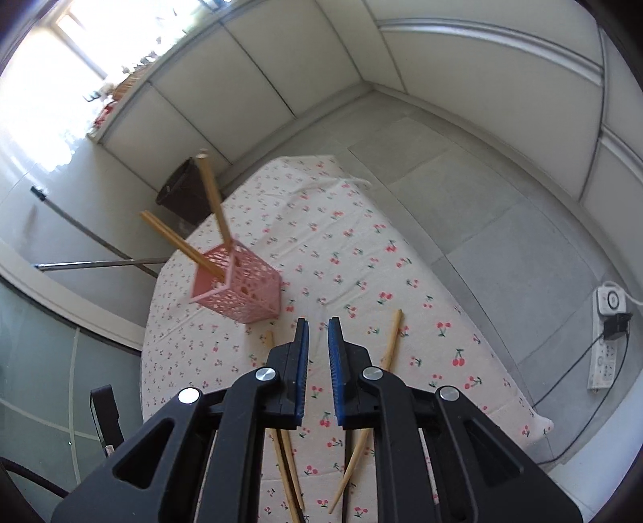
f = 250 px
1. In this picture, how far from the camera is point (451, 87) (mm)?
493mm
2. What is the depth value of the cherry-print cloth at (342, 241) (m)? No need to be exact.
0.33m
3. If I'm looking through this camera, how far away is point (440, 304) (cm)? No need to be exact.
23cm
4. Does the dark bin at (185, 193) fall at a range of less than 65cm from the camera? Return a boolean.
false
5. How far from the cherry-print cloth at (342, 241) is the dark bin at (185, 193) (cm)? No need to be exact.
85cm
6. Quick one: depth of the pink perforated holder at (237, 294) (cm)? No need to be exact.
27cm
